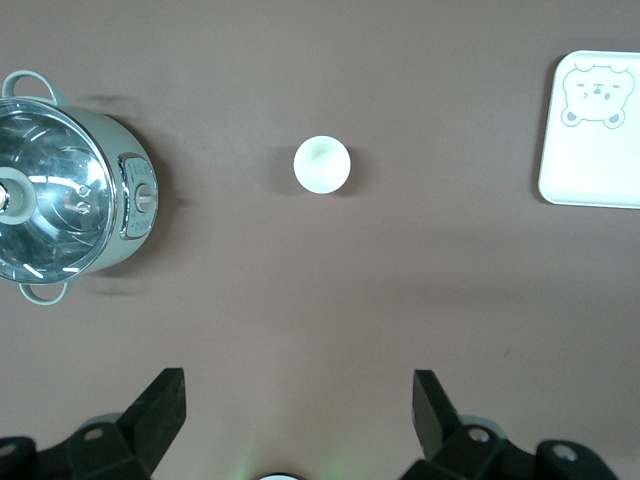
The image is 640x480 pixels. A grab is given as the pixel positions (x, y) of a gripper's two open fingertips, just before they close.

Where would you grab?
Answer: [[306, 192], [339, 138]]

